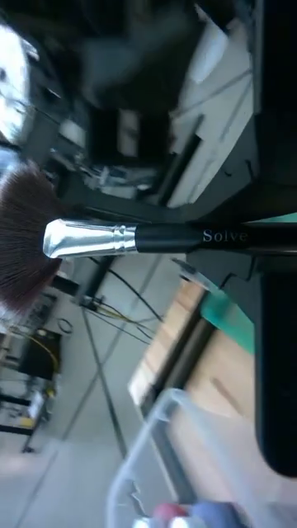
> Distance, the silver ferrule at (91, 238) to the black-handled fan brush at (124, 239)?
0.012 metres
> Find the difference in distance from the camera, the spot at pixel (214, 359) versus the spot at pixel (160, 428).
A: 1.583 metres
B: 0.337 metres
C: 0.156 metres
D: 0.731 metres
C
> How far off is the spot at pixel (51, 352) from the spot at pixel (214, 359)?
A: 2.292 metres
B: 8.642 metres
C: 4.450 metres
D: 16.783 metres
C
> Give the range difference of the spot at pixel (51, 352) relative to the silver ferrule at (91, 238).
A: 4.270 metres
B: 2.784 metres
A
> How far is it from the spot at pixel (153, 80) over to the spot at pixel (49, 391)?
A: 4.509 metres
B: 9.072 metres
A
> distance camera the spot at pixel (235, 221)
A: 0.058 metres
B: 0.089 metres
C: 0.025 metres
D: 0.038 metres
B
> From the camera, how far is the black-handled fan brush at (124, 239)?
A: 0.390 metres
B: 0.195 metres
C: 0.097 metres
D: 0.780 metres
C
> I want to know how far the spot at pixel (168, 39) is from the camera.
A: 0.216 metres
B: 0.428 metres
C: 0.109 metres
C
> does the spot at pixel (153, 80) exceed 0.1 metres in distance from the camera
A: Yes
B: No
A
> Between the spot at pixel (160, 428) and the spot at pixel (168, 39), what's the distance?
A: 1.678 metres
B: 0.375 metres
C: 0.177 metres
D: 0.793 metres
B
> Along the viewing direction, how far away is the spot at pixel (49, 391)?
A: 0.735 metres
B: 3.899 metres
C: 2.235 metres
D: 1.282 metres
B
